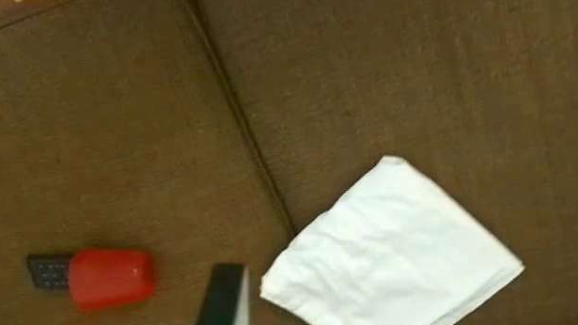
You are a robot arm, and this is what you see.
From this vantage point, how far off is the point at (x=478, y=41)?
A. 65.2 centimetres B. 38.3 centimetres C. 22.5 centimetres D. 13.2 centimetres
A
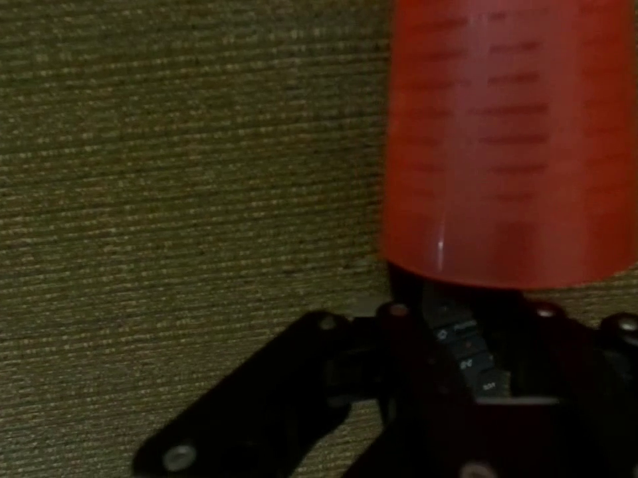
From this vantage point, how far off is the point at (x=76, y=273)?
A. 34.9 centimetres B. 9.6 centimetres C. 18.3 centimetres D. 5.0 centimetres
C
